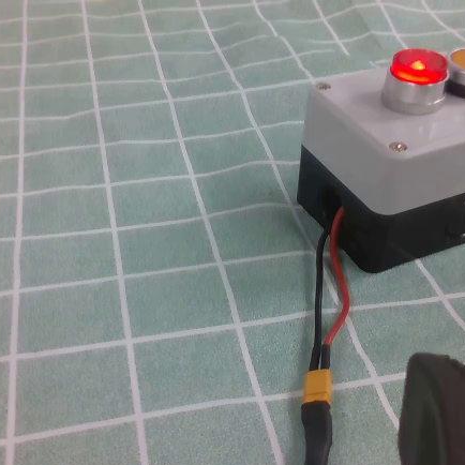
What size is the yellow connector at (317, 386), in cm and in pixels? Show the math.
True span ≈ 1.0 cm
Opposite edges: (304, 386), (331, 386)
Span in the image = 331 - 304 = 27 px
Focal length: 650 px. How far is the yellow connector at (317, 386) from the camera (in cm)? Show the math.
Depth = focal length · true span / span in the image = 650 · 1.0 / 27 = 24.1 cm
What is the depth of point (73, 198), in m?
0.353
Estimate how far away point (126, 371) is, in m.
0.266
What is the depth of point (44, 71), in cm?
46.1
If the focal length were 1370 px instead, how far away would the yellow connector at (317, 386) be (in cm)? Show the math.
Depth = focal length · true span / span in the image = 1370 · 1.0 / 27 = 50.7 cm
